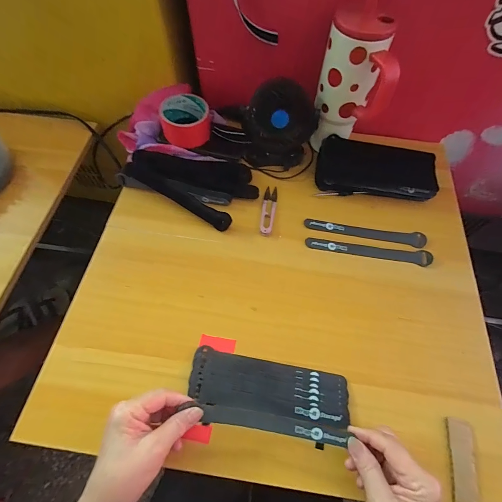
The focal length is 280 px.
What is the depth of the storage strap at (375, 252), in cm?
45.3
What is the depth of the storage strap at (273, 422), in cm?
32.3
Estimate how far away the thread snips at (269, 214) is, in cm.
48.3
